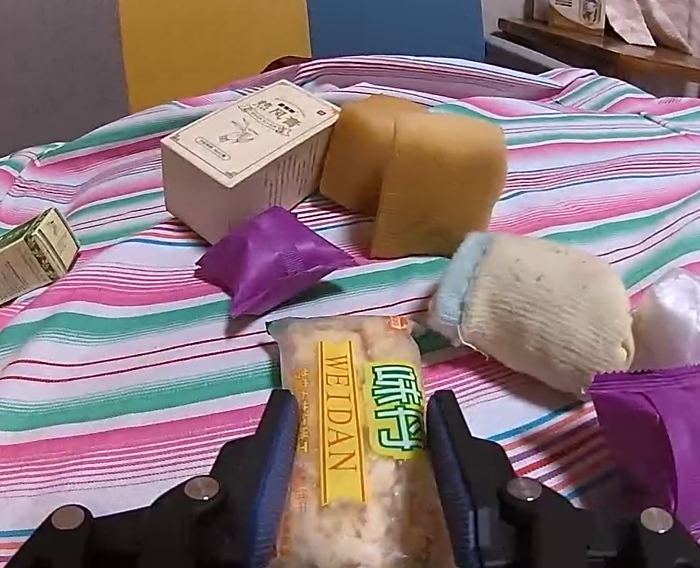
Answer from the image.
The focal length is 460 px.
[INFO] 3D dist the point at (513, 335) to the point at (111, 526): 13.0cm
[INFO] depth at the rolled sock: 14.3cm
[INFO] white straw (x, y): can't see any white straw
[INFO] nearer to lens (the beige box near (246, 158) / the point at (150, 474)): the point at (150, 474)
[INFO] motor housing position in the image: motor housing not found
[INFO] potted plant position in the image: no potted plant visible
